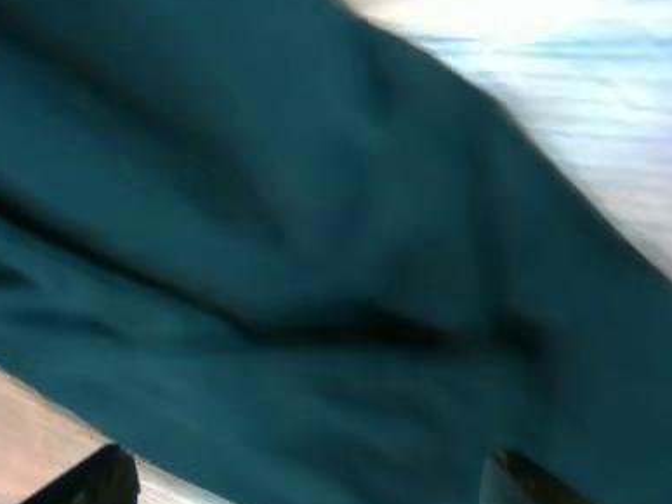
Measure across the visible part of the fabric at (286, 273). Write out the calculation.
Real size: about 20.3 cm
Edge pixels: (196, 482), (390, 36)
Size in pixels = sqrt((390 - 196)^2 + (482 - 36)^2) = 486 px
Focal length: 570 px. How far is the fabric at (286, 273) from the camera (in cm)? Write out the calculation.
Distance from the camera = focal length * real size / size in pixels = 570 * 20.3 / 486 = 23.8 cm
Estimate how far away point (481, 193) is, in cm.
19.0
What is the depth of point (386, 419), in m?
0.215
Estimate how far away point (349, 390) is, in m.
0.216
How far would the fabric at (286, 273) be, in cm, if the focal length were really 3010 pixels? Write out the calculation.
Distance from the camera = focal length * real size / size in pixels = 3010 * 20.3 / 486 = 125.7 cm
